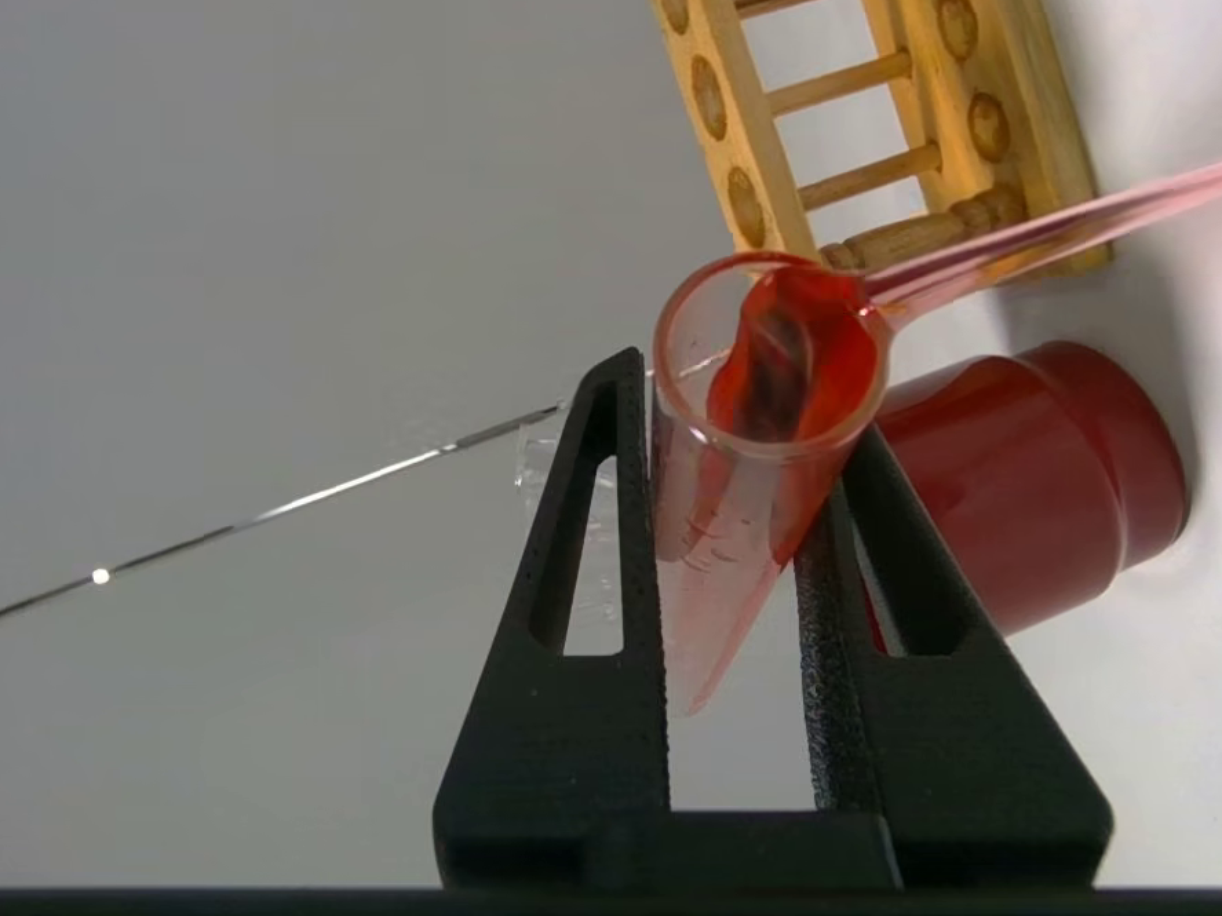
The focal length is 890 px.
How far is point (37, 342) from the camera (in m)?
0.397
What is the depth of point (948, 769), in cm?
7.1
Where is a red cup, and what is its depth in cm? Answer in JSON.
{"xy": [1027, 435], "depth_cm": 23.5}
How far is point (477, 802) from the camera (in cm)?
7.0
